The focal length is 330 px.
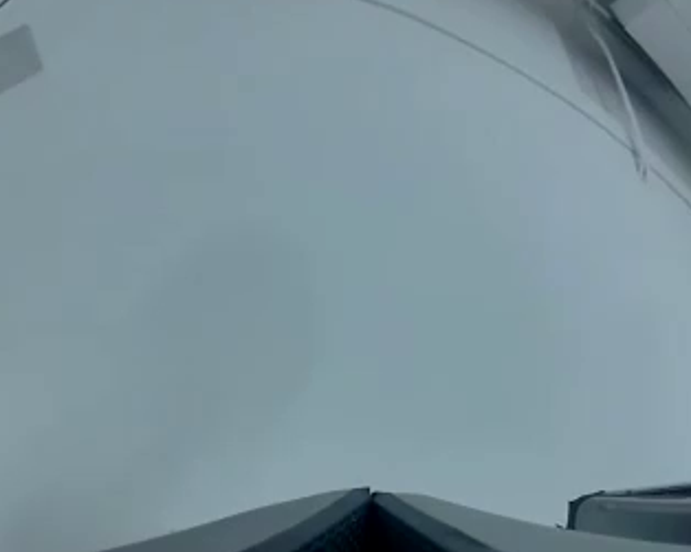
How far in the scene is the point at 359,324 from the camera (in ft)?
1.501

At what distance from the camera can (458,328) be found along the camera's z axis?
0.499 metres

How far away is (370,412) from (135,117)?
1.884ft

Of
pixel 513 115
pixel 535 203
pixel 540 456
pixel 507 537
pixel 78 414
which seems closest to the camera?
pixel 507 537

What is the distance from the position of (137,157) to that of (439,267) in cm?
49.3

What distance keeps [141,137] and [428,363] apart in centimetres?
55.3

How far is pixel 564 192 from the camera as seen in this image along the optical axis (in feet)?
2.344

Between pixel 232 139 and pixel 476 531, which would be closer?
pixel 476 531

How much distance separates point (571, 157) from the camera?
30.78 inches

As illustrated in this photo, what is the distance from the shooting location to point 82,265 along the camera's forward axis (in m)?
0.383

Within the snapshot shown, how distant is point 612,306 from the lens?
643 mm

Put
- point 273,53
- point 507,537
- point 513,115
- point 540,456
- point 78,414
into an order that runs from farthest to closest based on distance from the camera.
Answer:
point 513,115
point 273,53
point 540,456
point 78,414
point 507,537

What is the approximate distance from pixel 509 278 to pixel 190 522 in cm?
61.9

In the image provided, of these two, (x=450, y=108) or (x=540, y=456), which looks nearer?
(x=540, y=456)

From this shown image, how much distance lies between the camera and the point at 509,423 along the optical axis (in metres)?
0.466

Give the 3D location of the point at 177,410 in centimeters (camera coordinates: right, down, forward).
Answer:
(-20.4, 15.4, 35.8)

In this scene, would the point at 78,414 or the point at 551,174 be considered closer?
the point at 78,414

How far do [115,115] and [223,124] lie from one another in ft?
0.583

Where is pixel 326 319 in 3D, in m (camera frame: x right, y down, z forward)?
(-0.026, 0.059, 0.447)

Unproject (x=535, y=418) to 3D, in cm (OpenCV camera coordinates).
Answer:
(32.6, 24.1, 48.2)

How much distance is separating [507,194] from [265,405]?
600 mm

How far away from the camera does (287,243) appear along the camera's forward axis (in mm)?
471

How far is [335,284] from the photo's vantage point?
18.44 inches
